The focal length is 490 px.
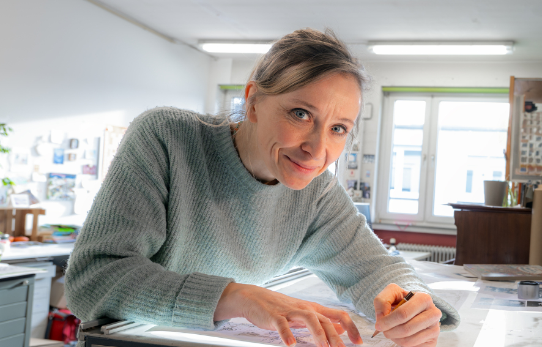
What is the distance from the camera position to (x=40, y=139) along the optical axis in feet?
13.4

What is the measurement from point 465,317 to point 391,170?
216 inches

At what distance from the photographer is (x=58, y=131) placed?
14.0ft

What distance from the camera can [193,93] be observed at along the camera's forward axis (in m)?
6.32

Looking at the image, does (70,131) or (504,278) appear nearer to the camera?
(504,278)

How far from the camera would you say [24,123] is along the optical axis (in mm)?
3976

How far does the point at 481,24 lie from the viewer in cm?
460

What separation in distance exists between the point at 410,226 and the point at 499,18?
8.56 feet

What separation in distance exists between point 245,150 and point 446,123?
215 inches

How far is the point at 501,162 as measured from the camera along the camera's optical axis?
569 cm

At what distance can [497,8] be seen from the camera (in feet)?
13.9

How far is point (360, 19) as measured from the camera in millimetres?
4754

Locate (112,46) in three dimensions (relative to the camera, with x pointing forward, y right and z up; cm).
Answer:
(494, -155, 124)

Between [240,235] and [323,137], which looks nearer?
[323,137]

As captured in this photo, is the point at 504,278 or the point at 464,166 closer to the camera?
the point at 504,278

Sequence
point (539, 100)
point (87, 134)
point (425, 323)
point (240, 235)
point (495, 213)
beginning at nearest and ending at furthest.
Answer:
point (425, 323), point (240, 235), point (495, 213), point (539, 100), point (87, 134)

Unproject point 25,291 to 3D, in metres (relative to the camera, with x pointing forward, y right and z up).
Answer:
(2.52, -1.24, -0.60)

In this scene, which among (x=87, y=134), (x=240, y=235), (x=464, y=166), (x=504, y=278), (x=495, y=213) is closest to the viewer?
(x=240, y=235)

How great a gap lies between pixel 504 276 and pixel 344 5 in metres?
3.64

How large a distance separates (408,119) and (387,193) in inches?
37.6

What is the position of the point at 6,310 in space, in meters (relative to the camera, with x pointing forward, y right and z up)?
(2.42, -1.29, -0.67)

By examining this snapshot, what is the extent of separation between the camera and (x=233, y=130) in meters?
1.07

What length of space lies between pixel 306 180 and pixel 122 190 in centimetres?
32
